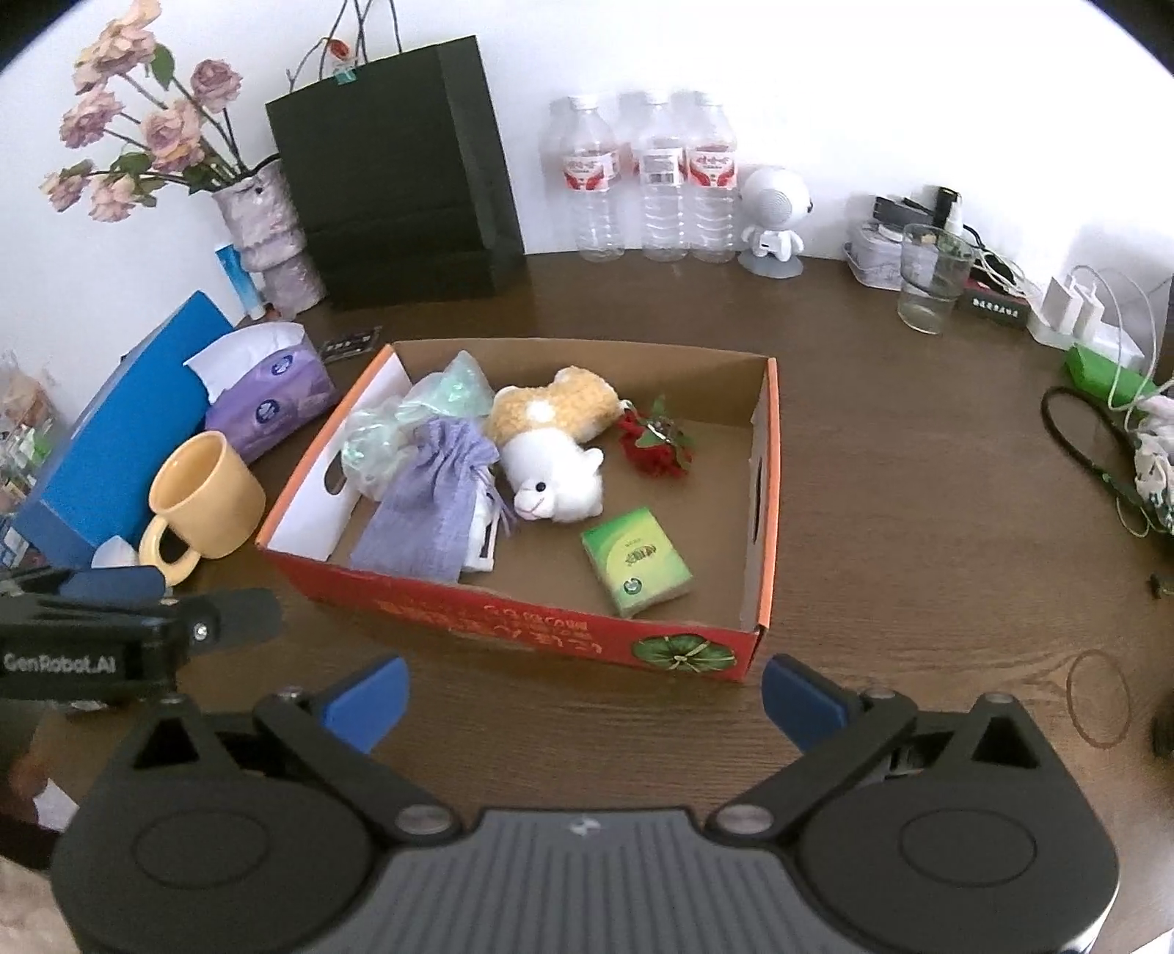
**Question:** Between the white figurine at (773, 211) and the yellow mug at (203, 504), which is further from where the shot was taken? Answer in a sentence.
**Answer:** The white figurine is more distant.

**Question:** For a two-finger grasp, how wide is the green packet at (636, 561)? A rough figure will do. Tell me briefly.
**Answer:** About 52 mm across.

**Question:** Which is further into the scene, the plush alpaca at (556, 454) or the black bag at (400, 169)? Answer in a sentence.
**Answer:** The black bag, it's more distant.

**Question:** Which is closer: the red flower at (655, 447), the orange-rimmed cardboard box at (761, 515)? Answer in a sentence.
**Answer:** Pretty sure it's the orange-rimmed cardboard box.

**Question:** Give me the range from the camera to the green packet at (636, 561). A rough figure will do. Tell me briefly.
**Answer:** Around 347 mm.

